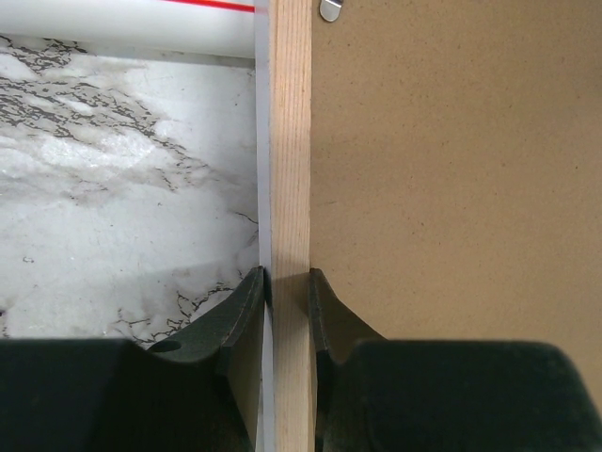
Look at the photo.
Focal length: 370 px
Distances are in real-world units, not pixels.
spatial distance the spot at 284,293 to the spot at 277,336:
1.7 centimetres.
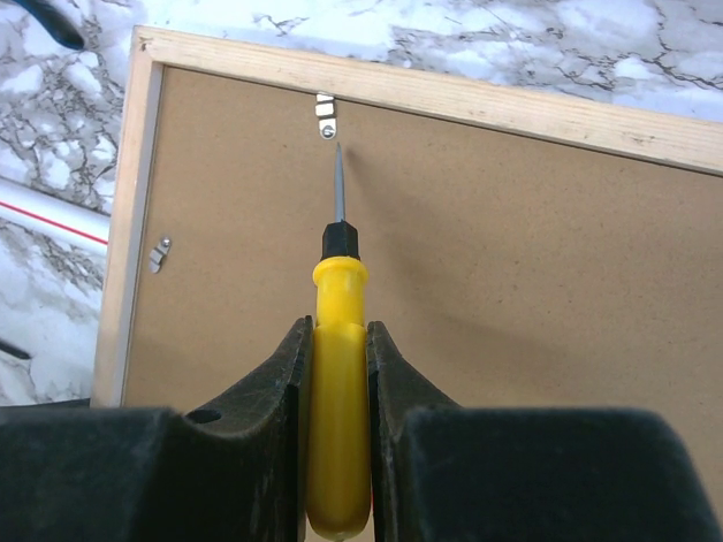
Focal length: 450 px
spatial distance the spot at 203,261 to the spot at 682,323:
21.6 centimetres.
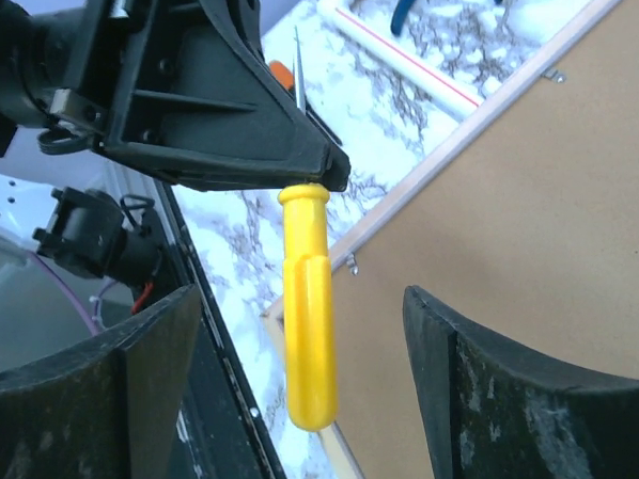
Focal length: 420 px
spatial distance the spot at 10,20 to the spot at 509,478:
25.2 centimetres.
